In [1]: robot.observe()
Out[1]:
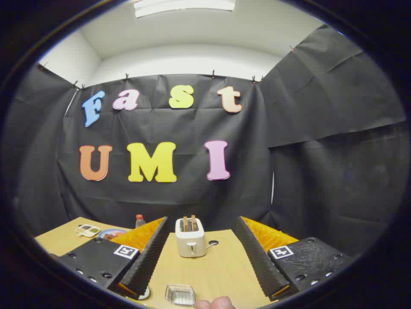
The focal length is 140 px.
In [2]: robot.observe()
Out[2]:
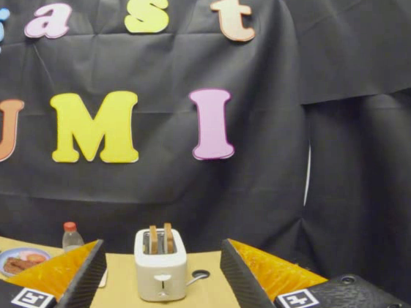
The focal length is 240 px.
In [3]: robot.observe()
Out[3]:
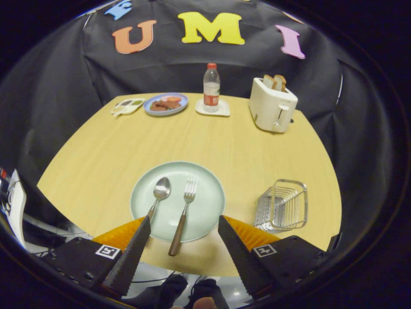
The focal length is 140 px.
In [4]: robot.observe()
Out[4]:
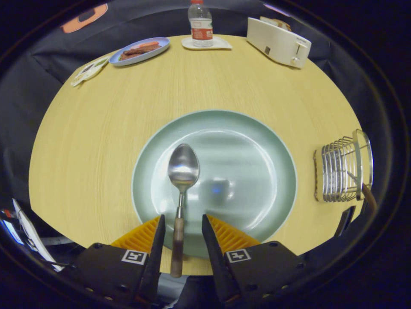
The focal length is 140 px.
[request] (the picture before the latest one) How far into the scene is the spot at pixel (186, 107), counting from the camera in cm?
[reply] Roughly 56.9 cm
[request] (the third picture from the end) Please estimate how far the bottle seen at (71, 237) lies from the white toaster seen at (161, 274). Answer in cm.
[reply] Roughly 25.9 cm
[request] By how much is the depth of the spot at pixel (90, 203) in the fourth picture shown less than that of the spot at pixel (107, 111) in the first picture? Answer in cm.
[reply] 75.2 cm
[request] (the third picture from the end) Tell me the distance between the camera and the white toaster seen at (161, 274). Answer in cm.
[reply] Roughly 45.9 cm
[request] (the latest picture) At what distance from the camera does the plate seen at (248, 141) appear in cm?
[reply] Roughly 17.9 cm
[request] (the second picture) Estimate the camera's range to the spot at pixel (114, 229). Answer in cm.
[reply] Roughly 84.2 cm
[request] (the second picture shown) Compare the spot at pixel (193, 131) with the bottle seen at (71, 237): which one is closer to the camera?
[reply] The bottle seen at (71, 237)
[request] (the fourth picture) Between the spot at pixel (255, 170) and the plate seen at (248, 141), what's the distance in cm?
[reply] Roughly 4.5 cm
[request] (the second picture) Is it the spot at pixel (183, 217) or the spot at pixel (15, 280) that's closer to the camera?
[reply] The spot at pixel (15, 280)
